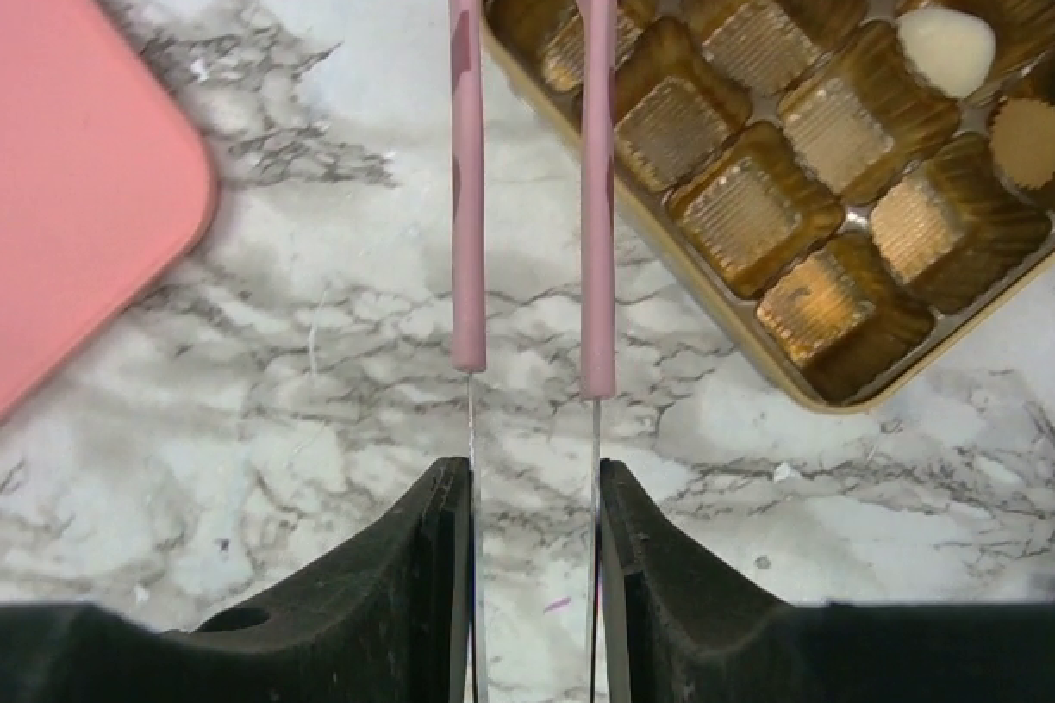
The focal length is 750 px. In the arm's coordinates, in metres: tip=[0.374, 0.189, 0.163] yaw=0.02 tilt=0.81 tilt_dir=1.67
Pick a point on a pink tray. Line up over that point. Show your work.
Pink tray: at (23, 193)
Where the gripper would land: (586, 400)
Error right in the image ≈ -0.232 m
Error up in the image ≈ 0.088 m
Image right, in the arm's axes = (cos(yaw), sin(yaw)) = (cos(0.02), sin(0.02)) = (1.000, 0.020)
Image up, in the arm's axes = (-sin(yaw), cos(yaw)) = (-0.020, 1.000)
Move = error right · image right + error up · image up = -0.232 · (1.000, 0.020) + 0.088 · (-0.020, 1.000) = (-0.234, 0.083) m
New position = tip + move = (0.374, 0.189) + (-0.234, 0.083) = (0.140, 0.272) m
Length of the move = √((-0.234)² + 0.083²) = 0.248 m
Lined up already (within 0.02 m)? 0.248 ≥ 0.02, so no
